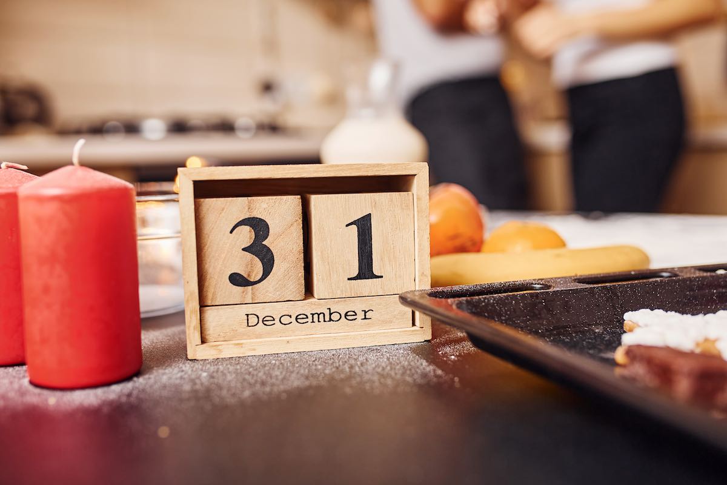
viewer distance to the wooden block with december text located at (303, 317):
46.7 cm
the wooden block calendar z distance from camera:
48.9 cm
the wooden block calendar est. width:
12.6 cm
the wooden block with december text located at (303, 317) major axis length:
10.6 cm
